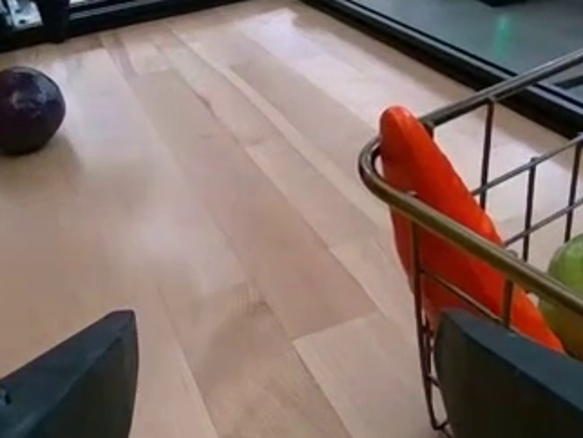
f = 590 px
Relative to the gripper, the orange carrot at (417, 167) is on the right.
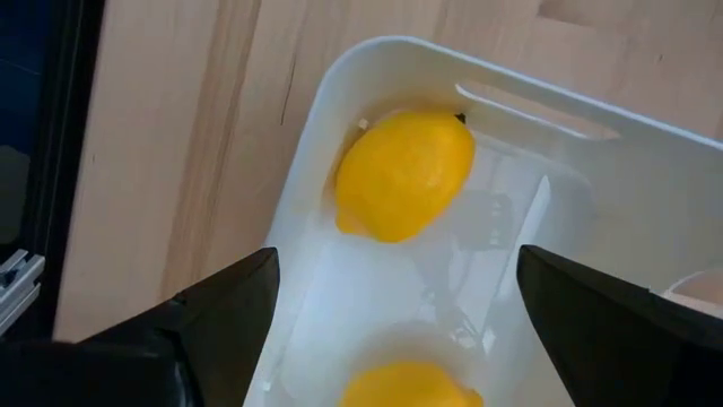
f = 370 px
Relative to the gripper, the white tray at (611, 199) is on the right.
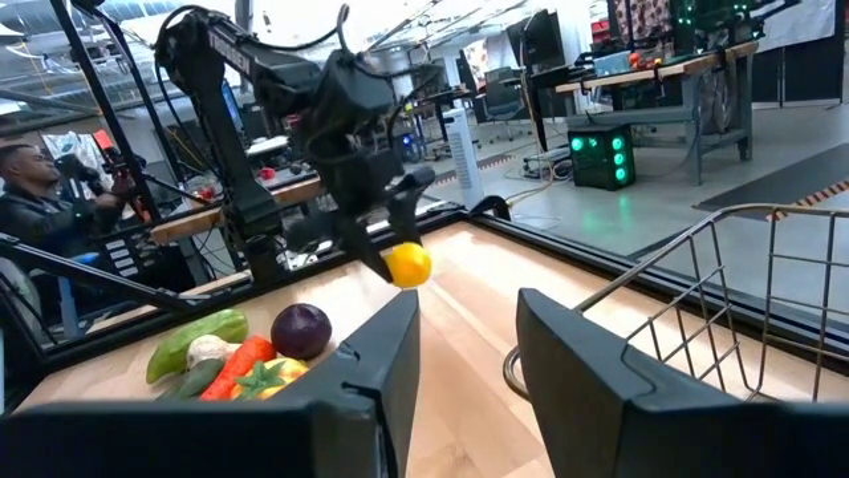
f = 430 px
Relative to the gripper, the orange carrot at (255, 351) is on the left.
